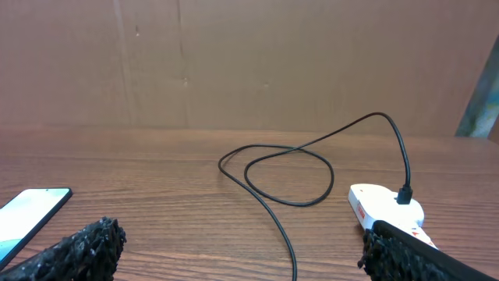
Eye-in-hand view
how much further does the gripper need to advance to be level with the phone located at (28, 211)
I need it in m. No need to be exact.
About 0.20 meters along the axis.
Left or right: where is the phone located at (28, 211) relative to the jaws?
That's left.
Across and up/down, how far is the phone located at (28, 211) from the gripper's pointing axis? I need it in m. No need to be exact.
Move the gripper 0.31 meters to the left and 0.17 meters down.
